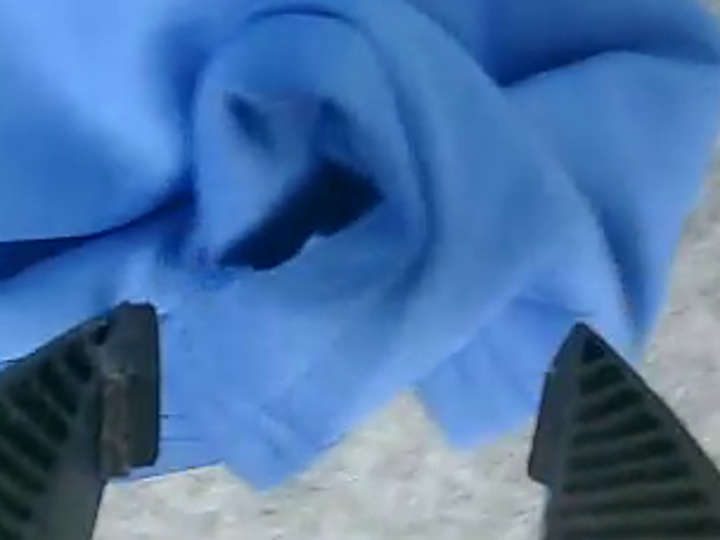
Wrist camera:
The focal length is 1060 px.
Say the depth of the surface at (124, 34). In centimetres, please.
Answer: 15.2
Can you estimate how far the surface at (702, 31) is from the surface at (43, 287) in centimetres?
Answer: 11.4
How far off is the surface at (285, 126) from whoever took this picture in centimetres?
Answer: 15.0
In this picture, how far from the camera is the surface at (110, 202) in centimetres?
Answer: 16.4
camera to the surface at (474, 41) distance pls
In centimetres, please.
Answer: 17.4
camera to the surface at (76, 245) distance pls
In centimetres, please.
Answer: 16.9
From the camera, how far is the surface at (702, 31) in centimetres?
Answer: 18.0
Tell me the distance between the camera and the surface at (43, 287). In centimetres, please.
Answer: 16.5
